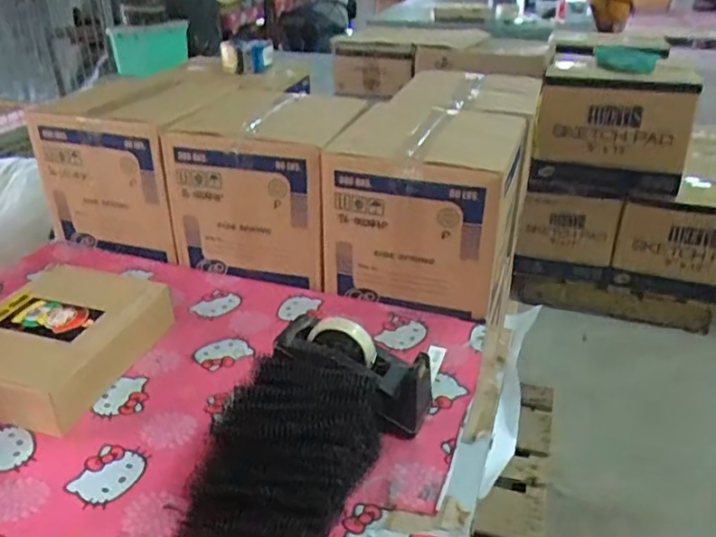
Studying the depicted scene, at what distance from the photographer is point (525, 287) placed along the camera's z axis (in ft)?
7.150

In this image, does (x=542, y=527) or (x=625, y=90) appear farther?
(x=625, y=90)

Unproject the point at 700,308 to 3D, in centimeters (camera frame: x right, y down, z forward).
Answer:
(122.2, 14.4, 218.9)

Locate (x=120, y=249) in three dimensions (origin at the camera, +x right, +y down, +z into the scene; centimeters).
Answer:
(-43.5, -3.4, 112.3)

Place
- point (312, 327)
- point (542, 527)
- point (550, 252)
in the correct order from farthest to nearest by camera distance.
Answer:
point (550, 252)
point (542, 527)
point (312, 327)

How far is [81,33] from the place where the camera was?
2.422 m

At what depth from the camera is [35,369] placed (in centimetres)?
75.2

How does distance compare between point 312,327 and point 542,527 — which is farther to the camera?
point 542,527

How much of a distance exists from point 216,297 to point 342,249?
0.228 m

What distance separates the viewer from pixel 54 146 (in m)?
1.065

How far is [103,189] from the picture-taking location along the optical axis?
3.544 ft

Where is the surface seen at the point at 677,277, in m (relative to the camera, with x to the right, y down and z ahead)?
(1.117, 0.033, 2.143)

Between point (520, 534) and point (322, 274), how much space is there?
785 mm

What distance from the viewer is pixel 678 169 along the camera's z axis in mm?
2054

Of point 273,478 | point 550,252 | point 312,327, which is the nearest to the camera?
point 273,478

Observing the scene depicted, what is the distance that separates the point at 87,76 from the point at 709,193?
7.897ft

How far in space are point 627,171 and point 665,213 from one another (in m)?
0.195

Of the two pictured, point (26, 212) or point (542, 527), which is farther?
point (26, 212)

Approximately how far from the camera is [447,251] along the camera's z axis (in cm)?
93.8

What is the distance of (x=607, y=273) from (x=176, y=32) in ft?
5.731

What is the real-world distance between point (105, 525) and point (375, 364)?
348 millimetres

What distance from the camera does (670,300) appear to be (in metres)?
2.147

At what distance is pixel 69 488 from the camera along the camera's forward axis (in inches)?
27.21
